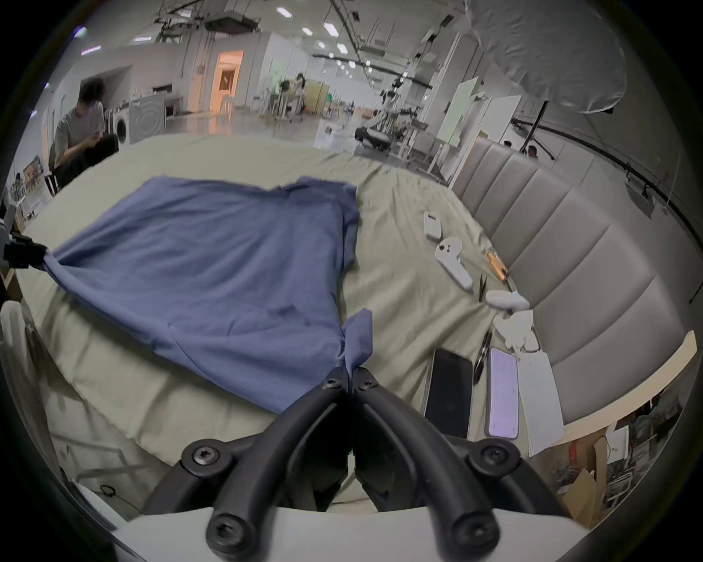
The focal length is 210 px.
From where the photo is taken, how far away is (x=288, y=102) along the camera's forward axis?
13.555 feet

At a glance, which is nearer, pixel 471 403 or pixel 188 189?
pixel 471 403

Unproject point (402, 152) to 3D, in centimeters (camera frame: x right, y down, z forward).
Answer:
(105.9, -269.4, 373.9)

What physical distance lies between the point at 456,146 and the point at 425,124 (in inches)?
29.70

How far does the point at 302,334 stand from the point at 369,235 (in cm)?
27.8

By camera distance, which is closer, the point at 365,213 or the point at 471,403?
the point at 471,403

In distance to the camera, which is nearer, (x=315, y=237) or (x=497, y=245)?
(x=315, y=237)

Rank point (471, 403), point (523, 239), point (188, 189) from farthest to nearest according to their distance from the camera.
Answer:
point (523, 239)
point (188, 189)
point (471, 403)

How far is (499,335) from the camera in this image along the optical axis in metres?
0.340

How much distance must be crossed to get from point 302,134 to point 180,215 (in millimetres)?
3846

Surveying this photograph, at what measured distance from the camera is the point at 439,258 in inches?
17.66

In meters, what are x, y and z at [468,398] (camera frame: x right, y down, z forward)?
(0.169, 0.168, 0.238)

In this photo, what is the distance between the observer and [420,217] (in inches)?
22.75

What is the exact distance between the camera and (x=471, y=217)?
0.717 m

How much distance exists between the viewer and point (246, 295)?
0.844 ft

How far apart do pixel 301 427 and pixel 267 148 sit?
0.939 metres

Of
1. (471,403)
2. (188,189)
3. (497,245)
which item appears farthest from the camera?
(497,245)

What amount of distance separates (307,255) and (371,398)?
0.910 feet

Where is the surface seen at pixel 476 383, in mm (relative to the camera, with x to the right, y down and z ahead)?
(195, 160, 262)

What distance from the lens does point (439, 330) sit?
31.6 centimetres

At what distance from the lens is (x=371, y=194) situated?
0.590 metres

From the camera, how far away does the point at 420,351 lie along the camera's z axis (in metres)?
0.280

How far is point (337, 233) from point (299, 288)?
14.3 centimetres
